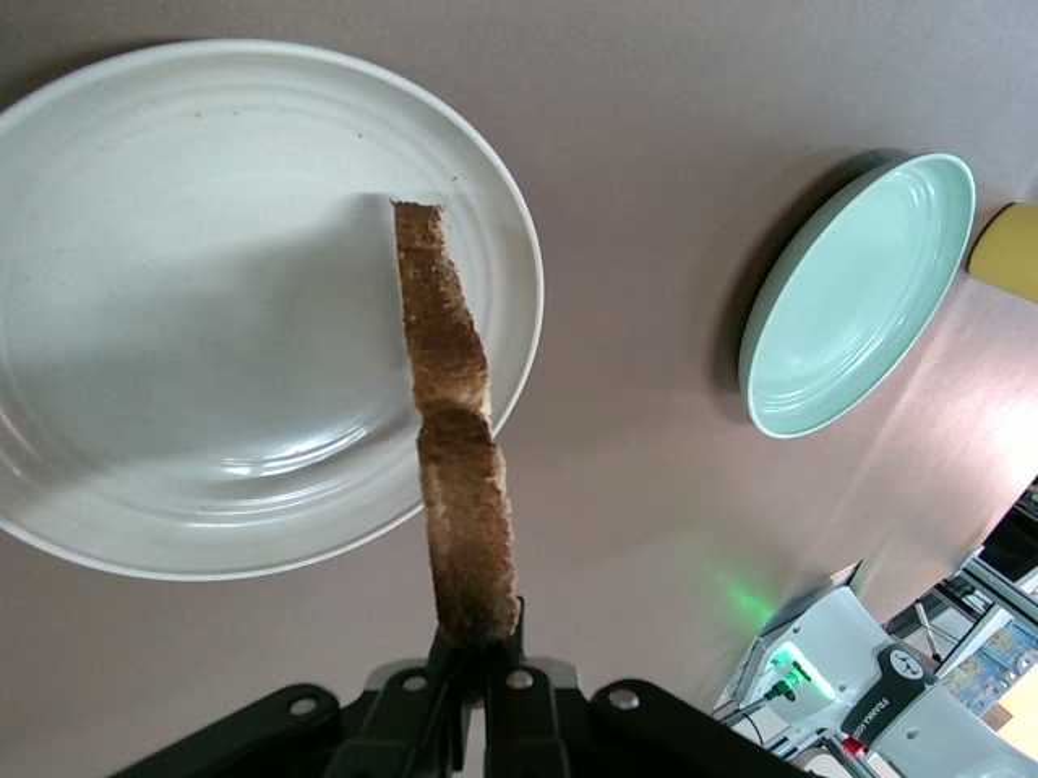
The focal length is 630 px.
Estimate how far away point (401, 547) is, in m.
0.335
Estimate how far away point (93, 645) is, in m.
0.265
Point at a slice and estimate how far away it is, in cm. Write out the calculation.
Location: (454, 472)
Endpoints: (420, 426), (489, 418)
Size in pixels = √((489 − 420)² + (426 − 418)²) = 69 px
Physical size ≈ 1.5 cm
Distance from the camera = focal length × physical size / size in pixels = 630 × 1.5 / 69 = 13.7 cm
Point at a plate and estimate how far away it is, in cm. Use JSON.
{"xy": [179, 292], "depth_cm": 19.4}
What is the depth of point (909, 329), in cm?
45.9
